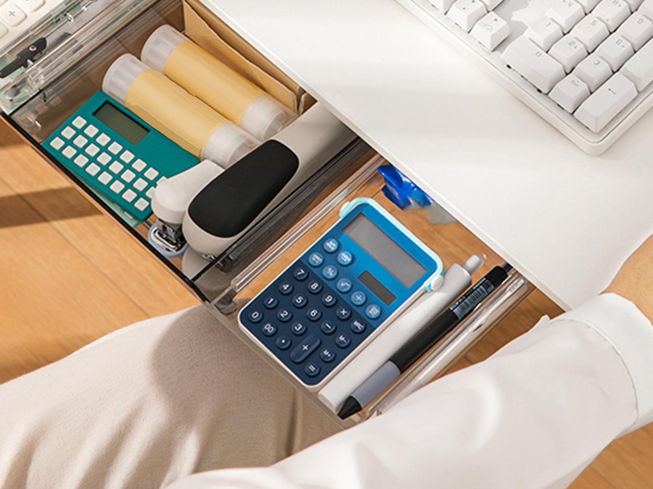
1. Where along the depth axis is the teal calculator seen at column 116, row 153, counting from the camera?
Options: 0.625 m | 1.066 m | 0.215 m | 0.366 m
1.066 m
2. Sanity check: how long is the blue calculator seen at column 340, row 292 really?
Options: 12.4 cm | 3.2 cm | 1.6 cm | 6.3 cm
12.4 cm
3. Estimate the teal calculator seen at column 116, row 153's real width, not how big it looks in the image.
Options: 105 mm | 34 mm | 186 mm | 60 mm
60 mm
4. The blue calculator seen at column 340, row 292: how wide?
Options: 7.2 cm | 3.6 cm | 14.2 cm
7.2 cm
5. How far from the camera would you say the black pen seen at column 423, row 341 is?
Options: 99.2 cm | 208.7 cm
99.2 cm
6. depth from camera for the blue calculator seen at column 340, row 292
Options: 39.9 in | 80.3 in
39.9 in
